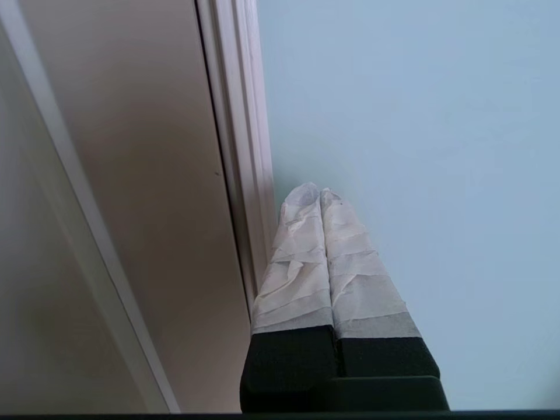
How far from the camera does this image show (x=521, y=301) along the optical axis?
25.6 centimetres

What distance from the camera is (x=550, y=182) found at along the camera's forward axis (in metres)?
0.205

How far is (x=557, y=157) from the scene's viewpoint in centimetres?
19.4

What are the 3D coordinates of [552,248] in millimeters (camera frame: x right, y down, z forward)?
(169, 24, 233)

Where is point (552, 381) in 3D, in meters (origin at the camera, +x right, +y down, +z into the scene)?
(0.232, 0.146, 0.317)

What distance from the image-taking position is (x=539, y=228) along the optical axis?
22.3 cm

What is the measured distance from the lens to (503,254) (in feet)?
0.755

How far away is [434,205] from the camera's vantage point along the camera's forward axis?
202mm

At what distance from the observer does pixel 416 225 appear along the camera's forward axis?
0.208 m

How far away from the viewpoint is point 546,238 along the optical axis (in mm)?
228

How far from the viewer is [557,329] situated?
0.278 meters
